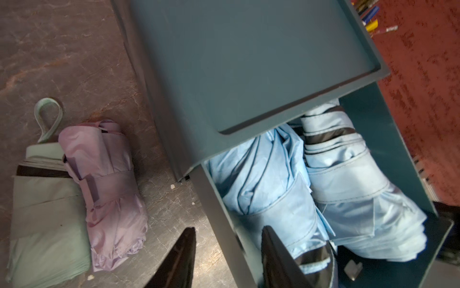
How much must you move, and which ways, to put your fingers on the blue umbrella seen at column 269, row 179? [mm] Number only. Positive means right and up and forward.
24, 27, 13
